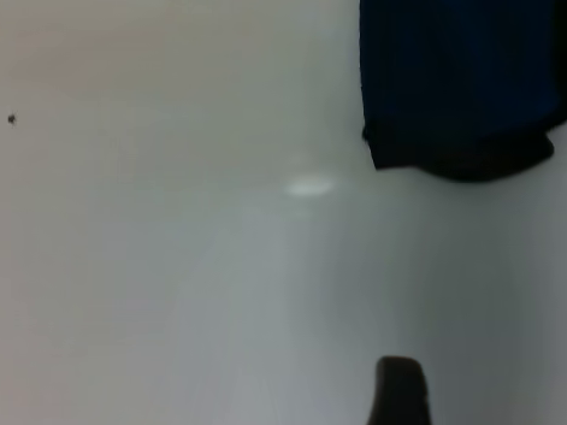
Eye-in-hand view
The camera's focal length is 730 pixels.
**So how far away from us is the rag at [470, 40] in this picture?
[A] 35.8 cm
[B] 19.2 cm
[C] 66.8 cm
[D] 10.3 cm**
A

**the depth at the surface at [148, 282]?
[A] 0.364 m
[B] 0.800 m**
A

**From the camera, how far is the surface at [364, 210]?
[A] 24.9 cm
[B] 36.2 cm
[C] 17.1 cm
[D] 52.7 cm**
B

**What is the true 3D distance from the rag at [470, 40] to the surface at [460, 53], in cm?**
0.8 cm

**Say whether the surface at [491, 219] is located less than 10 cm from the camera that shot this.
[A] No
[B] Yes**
A

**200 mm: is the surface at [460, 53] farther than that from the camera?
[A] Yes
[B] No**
A

